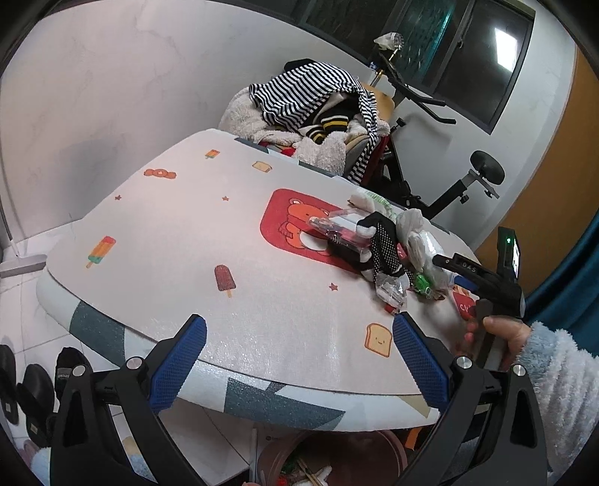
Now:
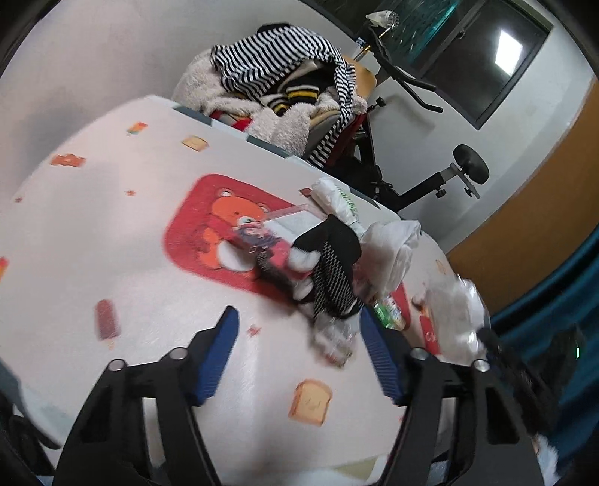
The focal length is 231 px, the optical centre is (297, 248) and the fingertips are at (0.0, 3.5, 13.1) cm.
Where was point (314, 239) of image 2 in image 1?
[370, 222]
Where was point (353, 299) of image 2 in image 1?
[399, 263]
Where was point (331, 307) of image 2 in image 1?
[385, 269]
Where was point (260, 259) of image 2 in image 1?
[334, 238]
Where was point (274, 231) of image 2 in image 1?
[338, 223]
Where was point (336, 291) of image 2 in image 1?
[387, 256]
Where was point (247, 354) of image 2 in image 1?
[331, 302]
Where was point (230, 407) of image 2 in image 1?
[323, 336]
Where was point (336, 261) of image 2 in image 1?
[386, 235]
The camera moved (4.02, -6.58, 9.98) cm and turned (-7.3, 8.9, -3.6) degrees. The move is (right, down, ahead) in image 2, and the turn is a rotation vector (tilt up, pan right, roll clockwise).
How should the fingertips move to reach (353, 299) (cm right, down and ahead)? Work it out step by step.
Same point in image 1: (399, 263)
Lens distortion: small
With the camera's turn undone = (399, 263) rotated by (7.3, -8.9, 3.6) degrees = (358, 238)
Disparity in y = 238 - 299 = -61 px
Pixels from centre = 238 - 248 = -10 px
Depth = (focal length × move down - pixels from centre × move ahead) / disparity = (231 × (-6.58) - (-10) × 9.98) / (-61) = (-1519.98 - (-99.8)) / (-61) = -1420.18 / (-61) = 23.3 cm
Right of the camera ≈ 5.8 cm
Down from the camera ≈ 5.3 cm
From the fingertips = (right, down, depth) - fingertips = (5.8, 5.3, 23.3) - (0.0, 3.5, 13.1) = (5.8, 1.8, 10.2) cm
If I closed now, would that point be between the fingertips? no
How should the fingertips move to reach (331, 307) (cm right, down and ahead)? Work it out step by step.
Same point in image 1: (385, 269)
Lens distortion: small
With the camera's turn undone = (385, 269) rotated by (7.3, -8.9, 3.6) degrees = (345, 243)
Disparity in y = 243 - 307 = -64 px
Pixels from centre = 243 - 248 = -5 px
Depth = (focal length × move down - pixels from centre × move ahead) / disparity = (231 × (-6.58) - (-5) × 9.98) / (-64) = (-1519.98 - (-49.9)) / (-64) = -1470.08 / (-64) = 23.0 cm
Right of the camera = (x - centre x) × depth / focal length = (331 - 297) × 23.0 / 231 = 3.4 cm
Down from the camera = (y - centre y) × depth / focal length = (307 - 248) × 23.0 / 231 = 5.9 cm
From the fingertips = (right, down, depth) - fingertips = (3.4, 5.9, 23.0) - (0.0, 3.5, 13.1) = (3.4, 2.4, 9.9) cm
If I closed now, would that point be between the fingertips? no
